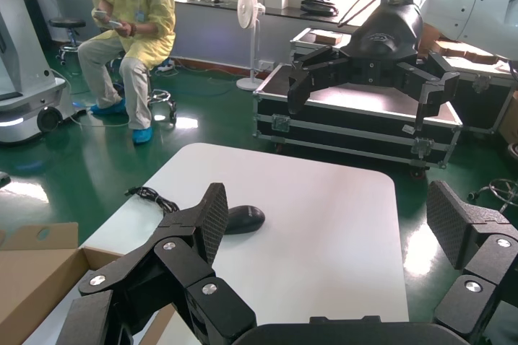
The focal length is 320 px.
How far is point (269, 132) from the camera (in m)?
2.034
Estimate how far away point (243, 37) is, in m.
3.297
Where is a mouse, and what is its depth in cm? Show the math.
Location: (247, 216)
Opposite edges: (244, 206), (244, 232)
Size in the image = 232 - 206 = 26 px
Physical size ≈ 5.3 cm
Distance from the camera = focal length × physical size / size in the image = 320 × 5.3 / 26 = 65.2 cm
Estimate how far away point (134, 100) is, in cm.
207.3
